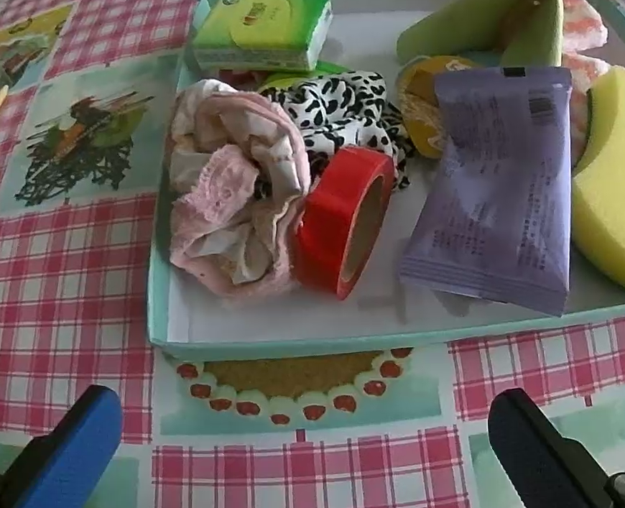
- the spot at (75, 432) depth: 8 cm
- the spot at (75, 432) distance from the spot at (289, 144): 10 cm
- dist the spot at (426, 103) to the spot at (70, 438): 19 cm
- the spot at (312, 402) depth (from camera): 17 cm
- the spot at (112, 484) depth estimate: 15 cm
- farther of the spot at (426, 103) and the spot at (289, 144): the spot at (426, 103)
